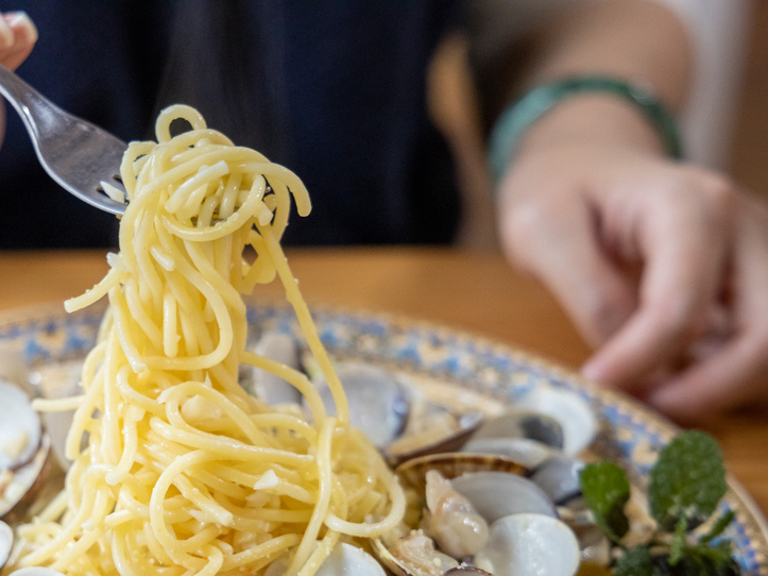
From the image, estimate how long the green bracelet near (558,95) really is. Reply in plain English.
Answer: Estimated 7.5cm.
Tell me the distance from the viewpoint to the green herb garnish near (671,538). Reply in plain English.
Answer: The green herb garnish near (671,538) sits about 30.9cm away.
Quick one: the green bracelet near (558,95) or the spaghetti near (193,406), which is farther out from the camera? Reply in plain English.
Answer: The green bracelet, I'd say.
